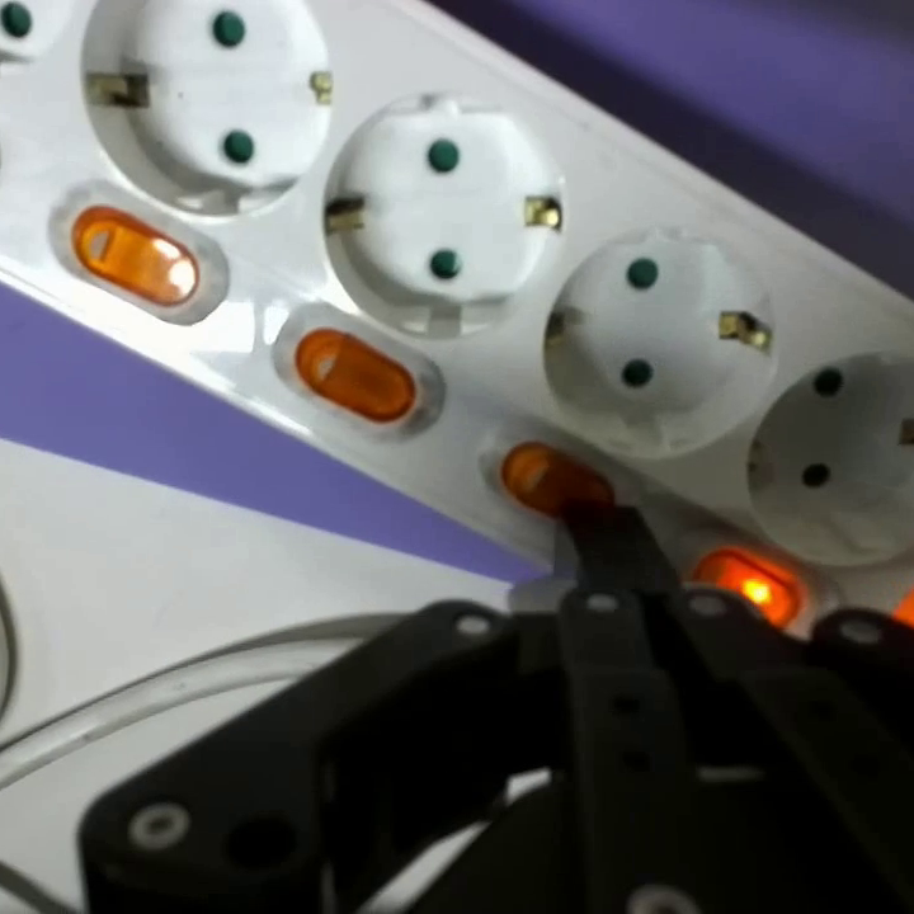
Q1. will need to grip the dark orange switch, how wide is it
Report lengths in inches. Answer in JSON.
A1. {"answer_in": 0.7}

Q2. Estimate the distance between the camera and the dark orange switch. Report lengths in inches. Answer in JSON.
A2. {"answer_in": 6.6}

